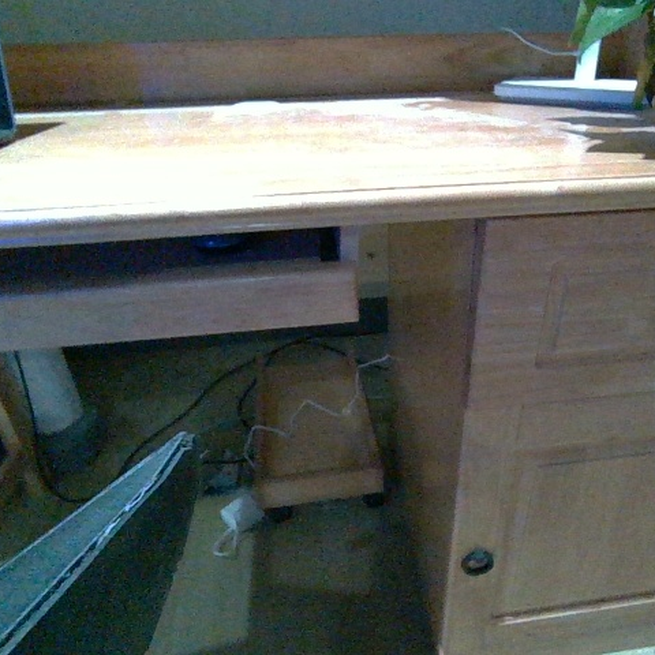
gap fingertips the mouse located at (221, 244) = 14.2 inches
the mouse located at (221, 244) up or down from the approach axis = down
